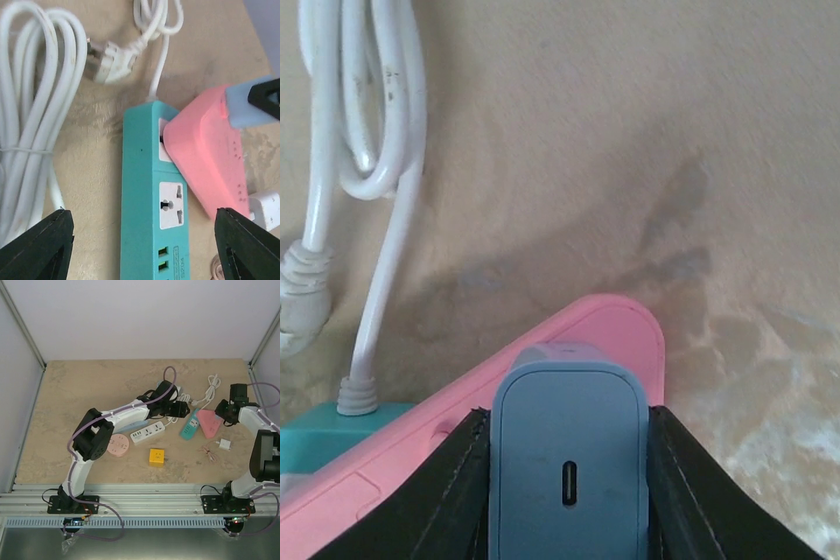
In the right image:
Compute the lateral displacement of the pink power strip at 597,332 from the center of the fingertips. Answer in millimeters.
7 millimeters to the right

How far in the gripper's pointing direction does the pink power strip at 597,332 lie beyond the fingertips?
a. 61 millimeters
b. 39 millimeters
b. 39 millimeters

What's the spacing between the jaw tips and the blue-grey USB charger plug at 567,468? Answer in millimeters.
16 millimeters

